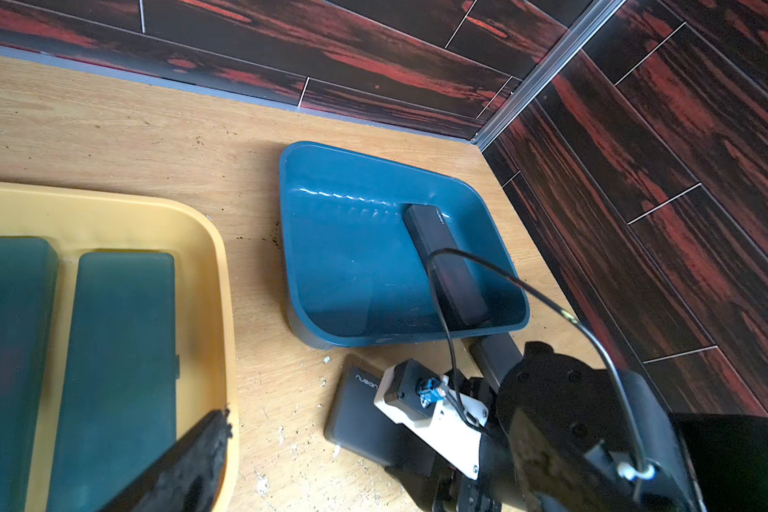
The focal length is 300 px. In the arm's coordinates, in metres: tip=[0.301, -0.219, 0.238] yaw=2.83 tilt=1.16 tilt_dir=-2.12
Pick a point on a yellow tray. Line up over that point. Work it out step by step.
Yellow tray: pixel (219, 260)
Spot straight below the gripper: (237, 465)
Gap right in the image ≈ -0.058 m
Gap up in the image ≈ 0.134 m
Image right, in the arm's axes = (cos(yaw), sin(yaw)) = (cos(2.83), sin(2.83)) = (-0.952, 0.307)
Image up, in the arm's axes = (-sin(yaw), cos(yaw)) = (-0.307, -0.952)
Move = gap right × image right + gap up × image up = -0.058 × (-0.952, 0.307) + 0.134 × (-0.307, -0.952) = (0.014, -0.145) m
New position = tip + move = (0.301, -0.219) + (0.014, -0.145) = (0.315, -0.364) m
Length of the move = √(0.014² + (-0.145)²) = 0.146 m
Lined up before moving (within 0.02 m)? 0.146 ≥ 0.02, so no
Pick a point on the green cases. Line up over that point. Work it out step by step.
Green cases: pixel (122, 355)
Spot straight below the gripper: (237, 465)
Gap right in the image ≈ -0.106 m
Gap up in the image ≈ 0.064 m
Image right, in the arm's axes = (cos(yaw), sin(yaw)) = (cos(2.83), sin(2.83)) = (-0.952, 0.307)
Image up, in the arm's axes = (-sin(yaw), cos(yaw)) = (-0.307, -0.952)
Move = gap right × image right + gap up × image up = -0.106 × (-0.952, 0.307) + 0.064 × (-0.307, -0.952) = (0.081, -0.093) m
New position = tip + move = (0.301, -0.219) + (0.081, -0.093) = (0.382, -0.312) m
Length of the move = √(0.081² + (-0.093)²) = 0.123 m
Lined up before moving (within 0.02 m)? 0.123 ≥ 0.02, so no
